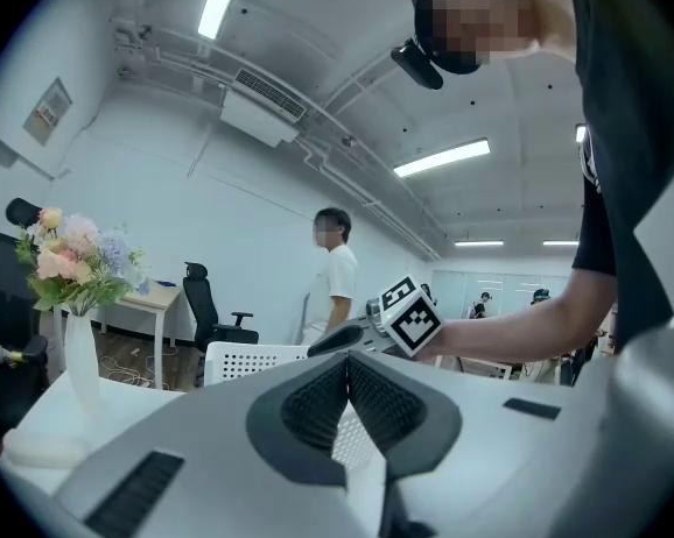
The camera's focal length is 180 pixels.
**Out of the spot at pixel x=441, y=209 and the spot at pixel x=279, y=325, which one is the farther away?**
The spot at pixel x=441, y=209

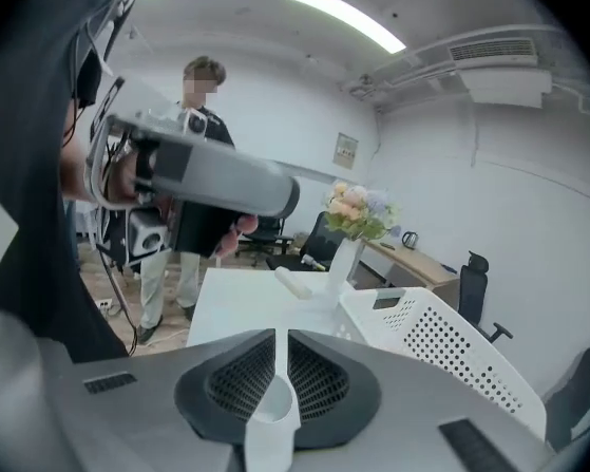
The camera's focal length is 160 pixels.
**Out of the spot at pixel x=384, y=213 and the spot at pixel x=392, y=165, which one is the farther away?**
The spot at pixel x=392, y=165

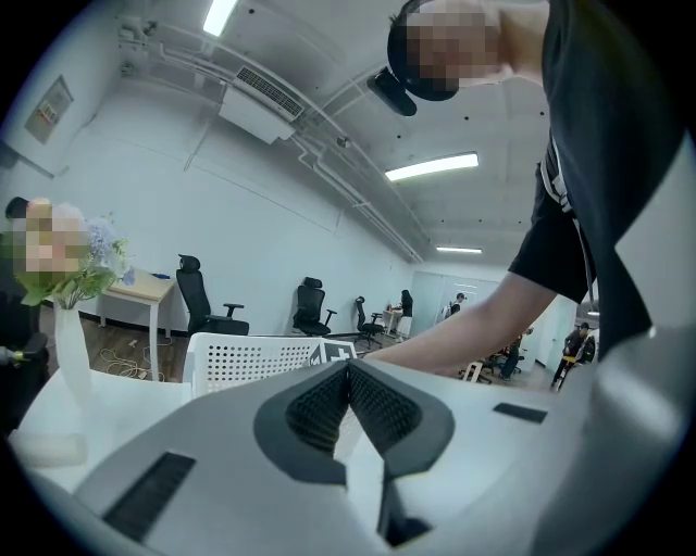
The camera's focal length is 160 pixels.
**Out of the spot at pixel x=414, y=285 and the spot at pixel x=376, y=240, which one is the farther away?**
The spot at pixel x=414, y=285

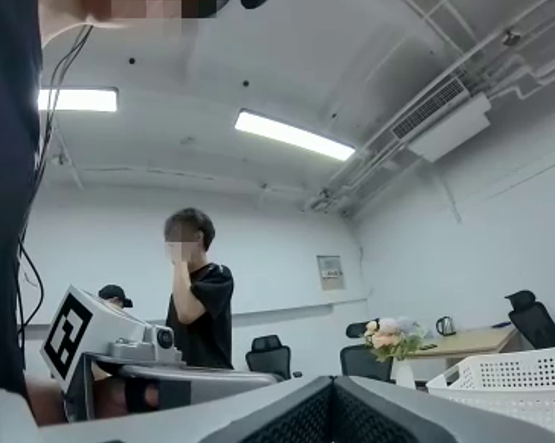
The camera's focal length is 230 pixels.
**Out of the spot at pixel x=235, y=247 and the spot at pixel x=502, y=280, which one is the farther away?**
The spot at pixel x=235, y=247

